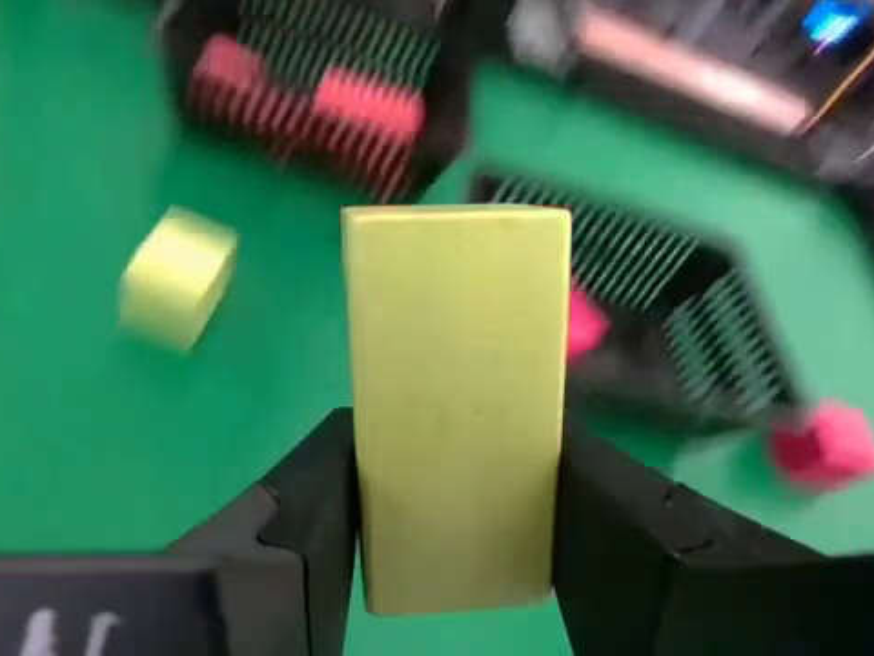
Depth to the yellow block near [457, 401], please.
Answer:
The range from the camera to the yellow block near [457, 401] is 8.1 centimeters.
Before I pick it up, is the yellow block near [457, 401] wider than 5 centimeters?
Answer:
no
